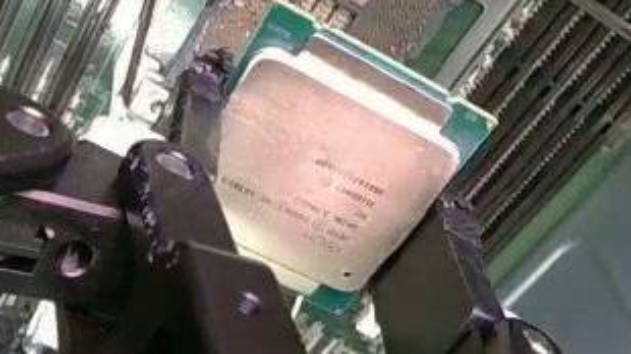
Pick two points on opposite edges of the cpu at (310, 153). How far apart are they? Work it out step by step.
Actual span ~ 4.2 cm
Edge pixels: (224, 104), (421, 218)
Span in pixels = sqrt((421 - 224)**2 + (218 - 104)**2) = 228 px
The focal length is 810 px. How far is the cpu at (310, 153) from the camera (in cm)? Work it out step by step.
Distance = focal length * actual span / span in pixels = 810 * 4.2 / 228 = 14.9 cm
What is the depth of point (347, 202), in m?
0.15
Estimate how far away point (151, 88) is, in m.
0.20
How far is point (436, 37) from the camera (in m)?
0.20
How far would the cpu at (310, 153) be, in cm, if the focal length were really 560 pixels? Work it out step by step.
Distance = focal length * actual span / span in pixels = 560 * 4.2 / 228 = 10.3 cm
